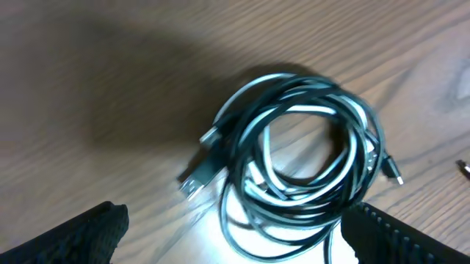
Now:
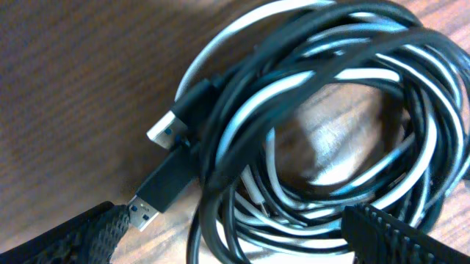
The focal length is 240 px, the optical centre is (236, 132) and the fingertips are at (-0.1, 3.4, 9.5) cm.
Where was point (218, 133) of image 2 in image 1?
[238, 136]
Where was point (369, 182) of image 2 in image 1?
[326, 177]
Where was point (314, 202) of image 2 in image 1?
[294, 187]
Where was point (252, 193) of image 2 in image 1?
[256, 175]
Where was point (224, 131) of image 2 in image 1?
[242, 134]
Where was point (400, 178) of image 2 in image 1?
[341, 170]
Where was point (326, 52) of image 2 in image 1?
[291, 97]
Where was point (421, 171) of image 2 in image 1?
[350, 164]
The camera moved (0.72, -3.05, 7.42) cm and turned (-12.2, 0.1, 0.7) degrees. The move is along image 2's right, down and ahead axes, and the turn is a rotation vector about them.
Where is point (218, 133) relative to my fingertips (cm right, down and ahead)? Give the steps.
Match in image 1: (238, 136)
Lens distortion: small
Without the rotation = (238, 136) rotated by (12.2, -0.1, -0.7) degrees = (237, 84)
Disparity in y = 84 - 133 = -49 px
Pixels from centre = 84 - 132 = -48 px
Depth = (focal length * move down - pixels from centre * move ahead) / disparity = (240 * (-3.05) - (-48) * 7.42) / (-49) = (-732 - (-356.16)) / (-49) = -375.84 / (-49) = 7.7 cm
Right of the camera = (x - centre x) * depth / focal length = (218 - 236) * 7.7 / 240 = -0.6 cm
Down from the camera = (y - centre y) * depth / focal length = (133 - 132) * 7.7 / 240 = 0.0 cm
From the fingertips = (right, down, depth) - fingertips = (-0.6, 0.0, 7.7) - (-0.1, 3.4, 9.5) = (-0.5, -3.4, -1.8) cm
Would closing now pinch that exact spot? no
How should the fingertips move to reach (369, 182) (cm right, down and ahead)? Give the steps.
Match in image 1: (326, 177)
Lens distortion: small
Without the rotation = (326, 177) rotated by (12.2, -0.1, -0.7) degrees = (324, 124)
Disparity in y = 124 - 182 = -58 px
Pixels from centre = 124 - 132 = -8 px
Depth = (focal length * move down - pixels from centre * move ahead) / disparity = (240 * (-3.05) - (-8) * 7.42) / (-58) = (-732 - (-59.36)) / (-58) = -672.64 / (-58) = 11.6 cm
Right of the camera = (x - centre x) * depth / focal length = (369 - 236) * 11.6 / 240 = 6.4 cm
Down from the camera = (y - centre y) * depth / focal length = (182 - 132) * 11.6 / 240 = 2.4 cm
From the fingertips = (right, down, depth) - fingertips = (6.4, 2.4, 11.6) - (-0.1, 3.4, 9.5) = (6.5, -1.0, 2.1) cm
Would closing now pinch that exact spot? no
